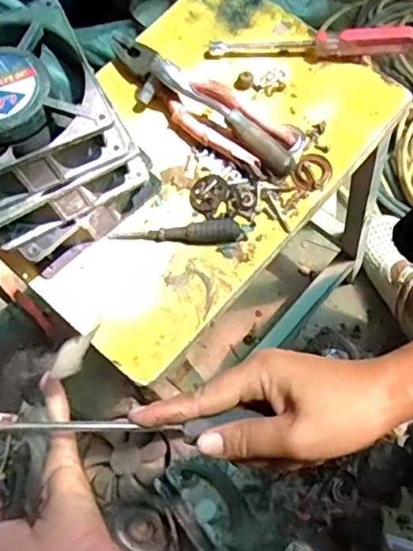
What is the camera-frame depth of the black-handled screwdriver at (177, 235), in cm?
48.3
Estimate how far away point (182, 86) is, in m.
0.50
